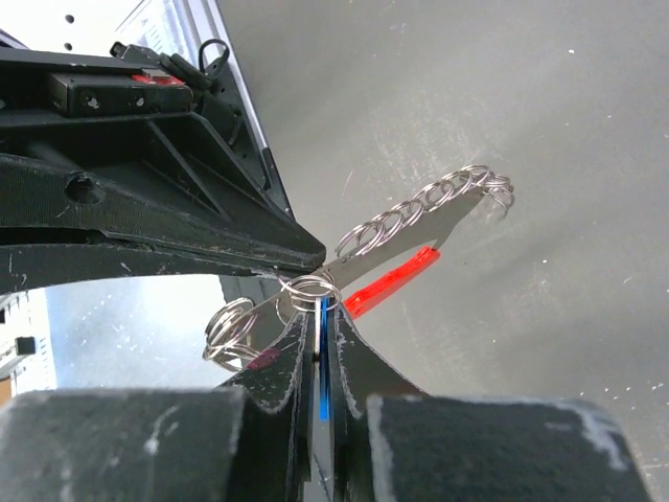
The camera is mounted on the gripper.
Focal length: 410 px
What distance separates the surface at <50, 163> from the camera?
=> 0.109m
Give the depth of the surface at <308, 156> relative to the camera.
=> 0.435m
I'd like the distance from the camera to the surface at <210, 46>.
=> 0.530m
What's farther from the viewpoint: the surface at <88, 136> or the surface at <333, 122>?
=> The surface at <333, 122>
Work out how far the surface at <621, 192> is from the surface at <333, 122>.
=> 0.263m
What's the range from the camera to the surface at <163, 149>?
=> 0.146m
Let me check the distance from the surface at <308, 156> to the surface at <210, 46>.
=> 0.234m
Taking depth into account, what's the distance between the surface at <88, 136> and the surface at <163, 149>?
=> 0.024m
